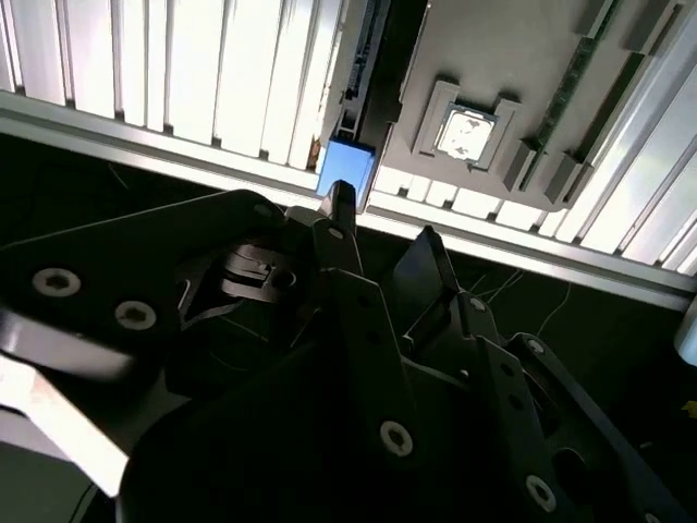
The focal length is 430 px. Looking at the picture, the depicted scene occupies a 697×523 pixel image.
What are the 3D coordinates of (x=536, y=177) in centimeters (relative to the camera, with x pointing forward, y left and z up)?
(33.7, -14.9, 6.5)

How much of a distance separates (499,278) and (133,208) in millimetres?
1190

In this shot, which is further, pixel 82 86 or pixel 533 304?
pixel 533 304

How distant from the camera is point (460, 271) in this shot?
1395 mm

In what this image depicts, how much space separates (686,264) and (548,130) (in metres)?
0.20

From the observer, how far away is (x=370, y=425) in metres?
0.07

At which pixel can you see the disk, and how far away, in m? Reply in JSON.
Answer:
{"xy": [376, 65], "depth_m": 0.169}

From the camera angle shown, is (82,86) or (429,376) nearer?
(429,376)

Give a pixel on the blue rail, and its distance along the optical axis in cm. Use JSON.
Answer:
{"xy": [346, 168], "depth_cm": 18.9}

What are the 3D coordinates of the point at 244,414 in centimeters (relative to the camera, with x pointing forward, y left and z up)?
(6.6, 1.6, -2.4)

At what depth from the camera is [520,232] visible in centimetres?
37.5

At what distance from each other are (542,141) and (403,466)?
0.30 metres

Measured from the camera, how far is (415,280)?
0.14 meters

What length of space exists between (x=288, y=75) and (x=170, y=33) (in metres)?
0.09

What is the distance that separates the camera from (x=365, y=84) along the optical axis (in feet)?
0.57

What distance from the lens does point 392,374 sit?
3.02 inches

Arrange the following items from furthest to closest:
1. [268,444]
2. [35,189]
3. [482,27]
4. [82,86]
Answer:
[35,189] → [82,86] → [482,27] → [268,444]

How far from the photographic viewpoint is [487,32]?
291 millimetres

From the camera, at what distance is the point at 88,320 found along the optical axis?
0.06m
